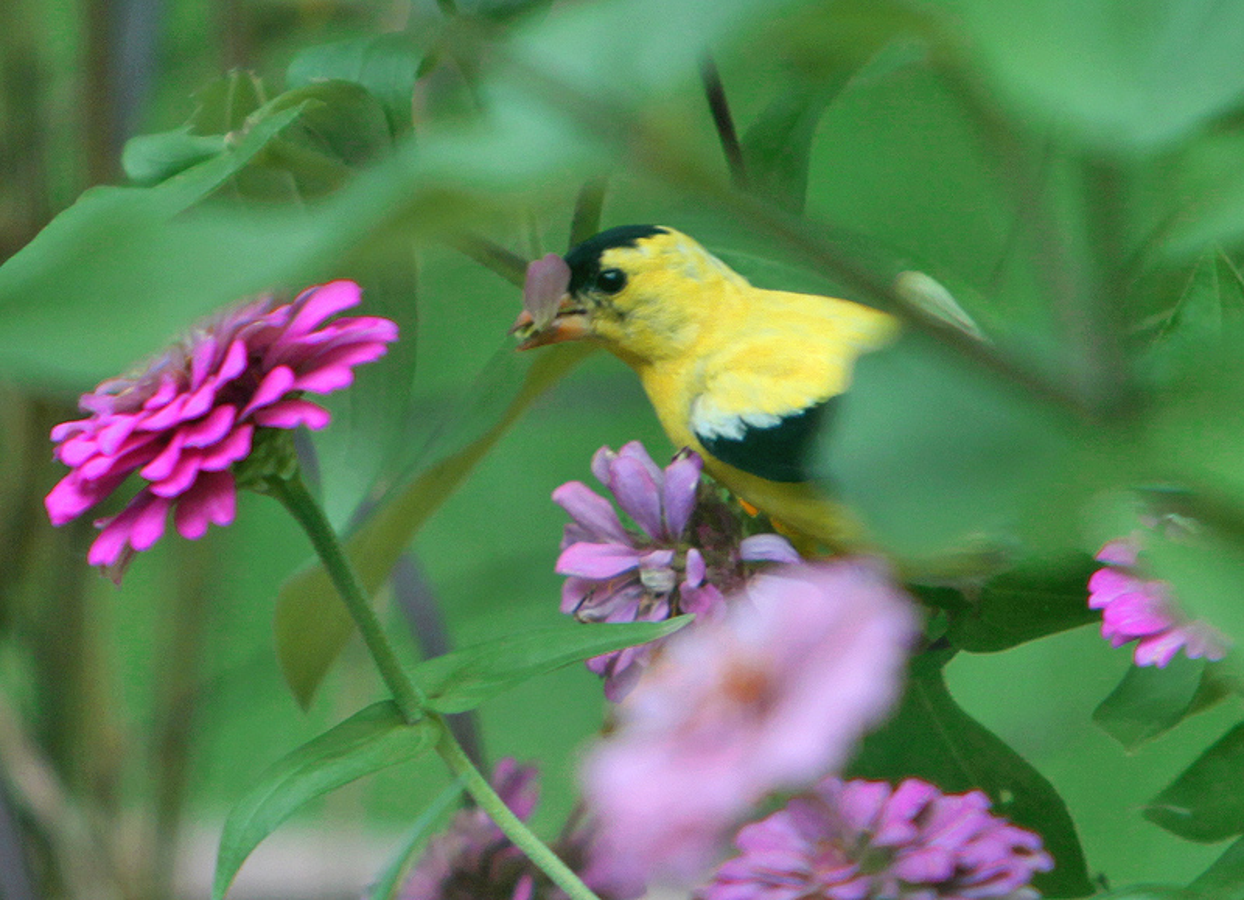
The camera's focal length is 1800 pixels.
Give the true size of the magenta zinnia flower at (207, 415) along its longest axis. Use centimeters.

5 cm

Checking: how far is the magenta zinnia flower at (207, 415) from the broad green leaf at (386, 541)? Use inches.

3 in

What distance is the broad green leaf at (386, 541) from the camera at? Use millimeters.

310 mm

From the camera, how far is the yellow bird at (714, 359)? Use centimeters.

34 cm

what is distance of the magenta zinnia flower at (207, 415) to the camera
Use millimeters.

239 mm

